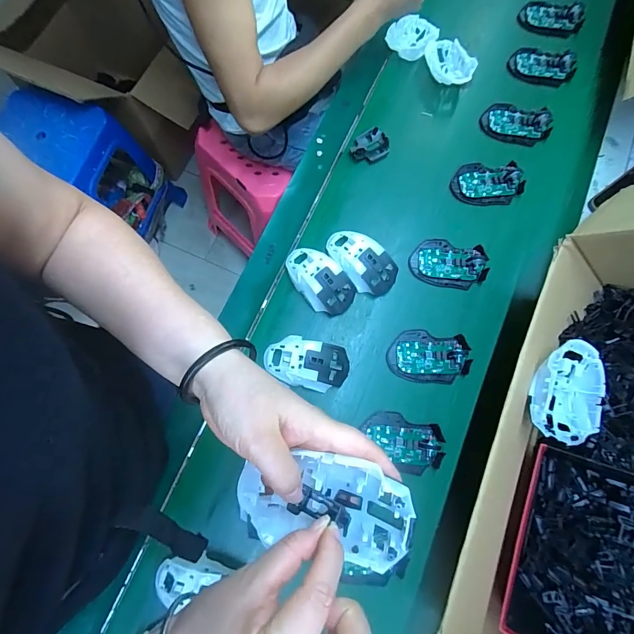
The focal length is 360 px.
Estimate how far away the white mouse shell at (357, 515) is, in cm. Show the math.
Opposite edges: (239, 514), (416, 515)
Actual size ≈ 12.0 cm
Size in pixels = √((416 - 239)² + (515 - 514)²) = 177 px
Distance from the camera = focal length · actual size / size in pixels = 360 · 12.0 / 177 = 24.4 cm
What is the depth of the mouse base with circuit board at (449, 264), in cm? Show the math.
Opposite edges: (409, 257), (489, 270)
Actual size ≈ 12.4 cm
Size in pixels = √((489 - 409)² + (270 - 257)²) = 81 px
Distance from the camera = focal length · actual size / size in pixels = 360 · 12.4 / 81 = 55.1 cm
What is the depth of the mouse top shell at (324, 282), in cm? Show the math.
Opposite edges: (293, 250), (345, 312)
Actual size ≈ 11.8 cm
Size in pixels = √((345 - 293)² + (312 - 250)²) = 81 px
Distance from the camera = focal length · actual size / size in pixels = 360 · 11.8 / 81 = 52.4 cm
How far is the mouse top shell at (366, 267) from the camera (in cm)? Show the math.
Opposite edges: (338, 231), (387, 293)
Actual size ≈ 11.7 cm
Size in pixels = √((387 - 338)² + (293 - 231)²) = 79 px
Distance from the camera = focal length · actual size / size in pixels = 360 · 11.7 / 79 = 53.3 cm
